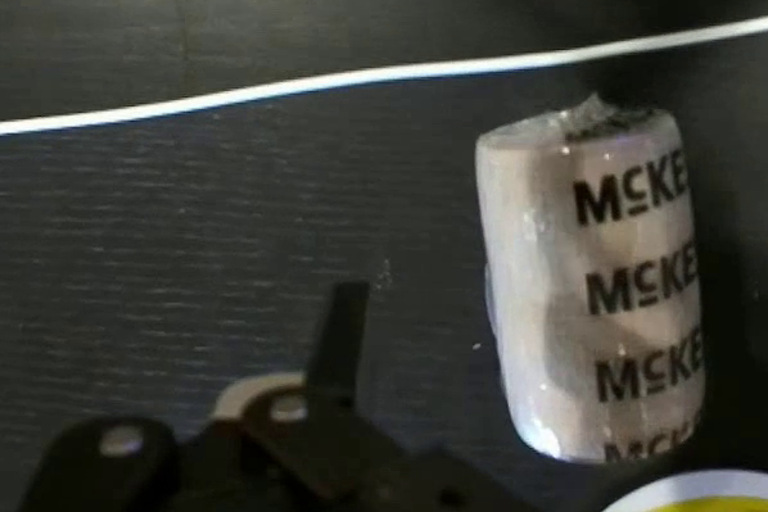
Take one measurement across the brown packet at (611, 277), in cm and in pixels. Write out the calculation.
Actual size ≈ 5.1 cm
Opposite edges: (488, 289), (699, 270)
Size in the image = √((699 − 488)² + (289 − 270)²) = 212 px
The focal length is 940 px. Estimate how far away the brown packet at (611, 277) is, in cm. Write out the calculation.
Distance from the camera = focal length × actual size / size in the image = 940 × 5.1 / 212 = 22.6 cm
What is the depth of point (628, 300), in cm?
21.4
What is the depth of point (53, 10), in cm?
27.4
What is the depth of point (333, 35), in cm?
26.2
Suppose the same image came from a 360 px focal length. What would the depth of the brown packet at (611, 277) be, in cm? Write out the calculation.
Distance from the camera = focal length × actual size / size in the image = 360 × 5.1 / 212 = 8.7 cm
